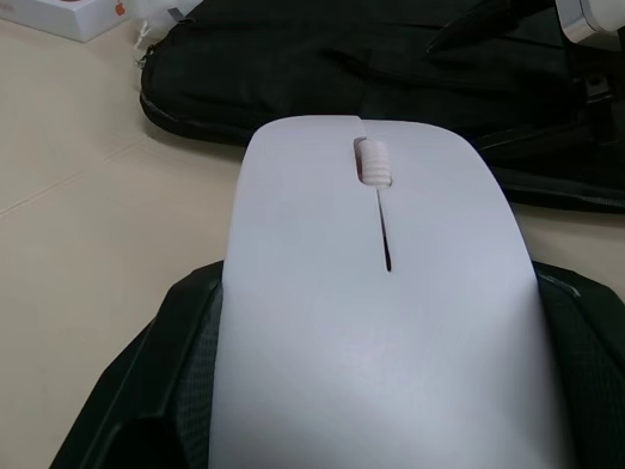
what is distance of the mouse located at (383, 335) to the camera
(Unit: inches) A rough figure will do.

The depth is 3 inches.

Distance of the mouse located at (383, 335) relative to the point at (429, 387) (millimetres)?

Estimated: 10 millimetres.

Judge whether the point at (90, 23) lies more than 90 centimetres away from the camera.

no

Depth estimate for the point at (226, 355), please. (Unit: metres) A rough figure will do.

Looks like 0.07 metres.

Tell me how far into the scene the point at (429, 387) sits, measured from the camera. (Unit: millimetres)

Roughly 66 millimetres.

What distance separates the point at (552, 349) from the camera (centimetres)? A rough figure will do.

It's about 7 centimetres away.

